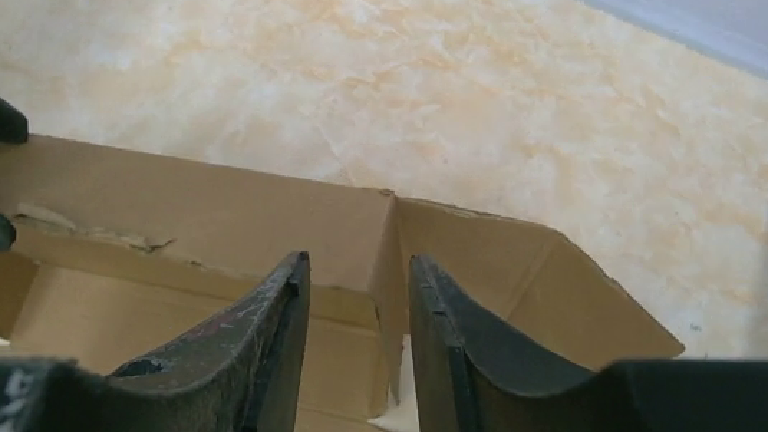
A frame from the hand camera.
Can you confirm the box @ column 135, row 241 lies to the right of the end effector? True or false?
False
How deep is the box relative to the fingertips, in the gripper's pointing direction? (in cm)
3.2 cm in the pointing direction.
